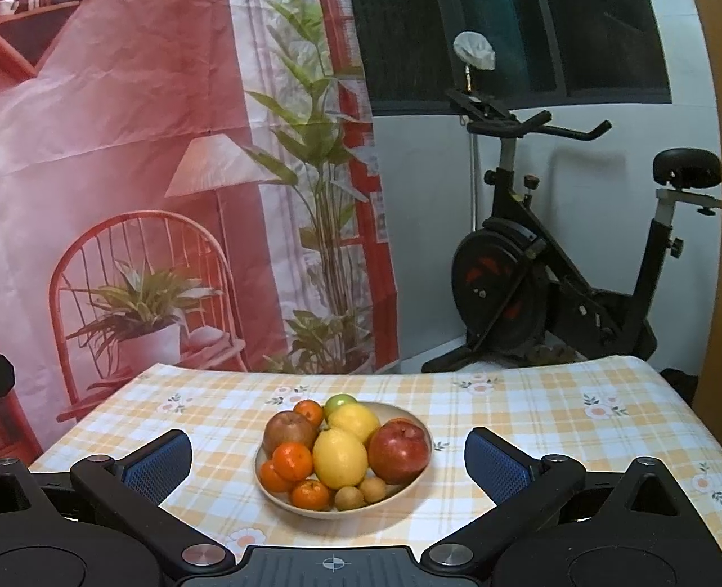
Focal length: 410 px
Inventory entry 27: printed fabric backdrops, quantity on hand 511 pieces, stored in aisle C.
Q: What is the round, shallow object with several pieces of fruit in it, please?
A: A bowl
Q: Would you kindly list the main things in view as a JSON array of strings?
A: ["bowl of fruit", "table with checked tablecloth", "exercise bike", "printed backdrop with a chair, lamp and plants", "dark window", "gripper"]
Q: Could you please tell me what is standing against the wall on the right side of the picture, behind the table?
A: An exercise bike
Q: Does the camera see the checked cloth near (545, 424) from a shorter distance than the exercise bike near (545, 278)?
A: Yep
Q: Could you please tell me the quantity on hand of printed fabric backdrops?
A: There are 511 pieces on hand.
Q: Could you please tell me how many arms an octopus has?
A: An octopus has eight arms.
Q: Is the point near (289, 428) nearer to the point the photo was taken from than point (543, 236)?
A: Yep
